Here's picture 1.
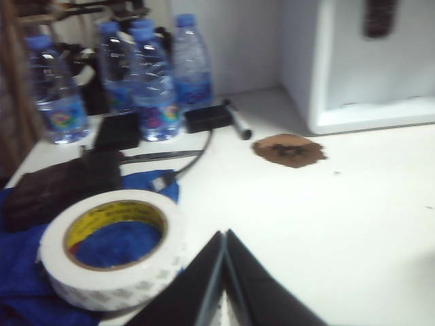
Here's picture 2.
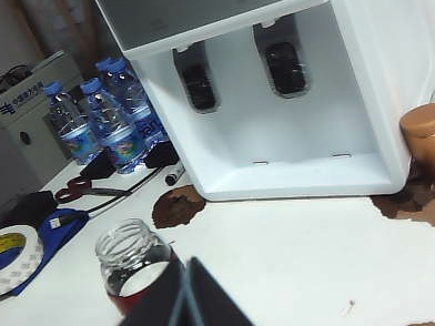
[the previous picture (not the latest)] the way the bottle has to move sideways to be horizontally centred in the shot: right.
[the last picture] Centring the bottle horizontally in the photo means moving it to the right.
